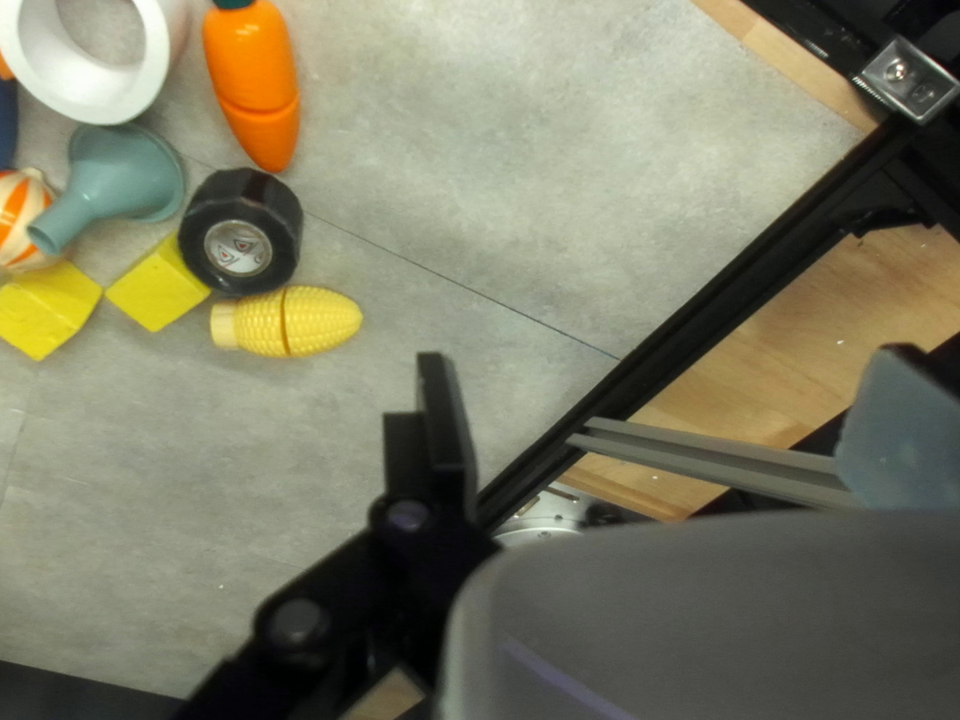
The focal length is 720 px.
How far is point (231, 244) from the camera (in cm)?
33.5
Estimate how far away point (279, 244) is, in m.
0.332
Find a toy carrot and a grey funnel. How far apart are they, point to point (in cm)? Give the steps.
Toy carrot: pixel (254, 80), depth ≈ 27.9 cm
Grey funnel: pixel (117, 179), depth ≈ 32.1 cm
Offset across the image ≈ 7.4 cm
Depth offset = 32.1 − 27.9 = 4.2 cm
Distance = √(offset across the image² + depth offset²) = √(7.4² + 4.2²) = 8.5 cm
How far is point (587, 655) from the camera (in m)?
0.069
